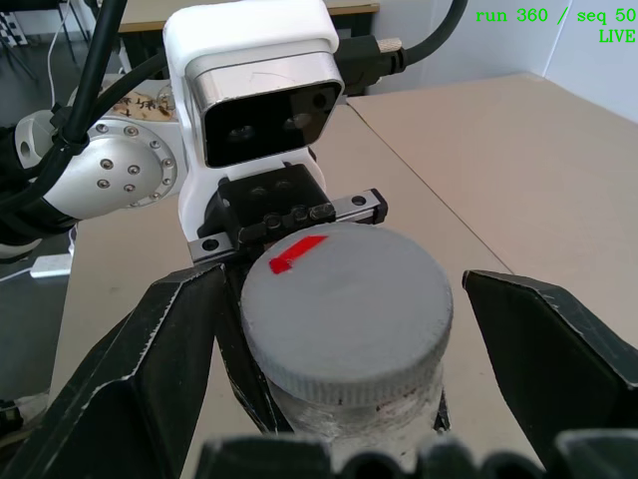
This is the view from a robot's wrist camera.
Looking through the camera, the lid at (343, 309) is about 0.08 m away.
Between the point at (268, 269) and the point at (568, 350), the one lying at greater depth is the point at (268, 269).
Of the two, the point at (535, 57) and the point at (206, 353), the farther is the point at (535, 57).
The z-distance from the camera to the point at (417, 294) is 0.09 m.
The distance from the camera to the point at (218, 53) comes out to 0.10 m.
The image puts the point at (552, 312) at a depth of 0.07 m.
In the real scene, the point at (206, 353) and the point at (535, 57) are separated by 0.87 m, point to point.
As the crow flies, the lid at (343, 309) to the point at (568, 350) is 0.04 m.
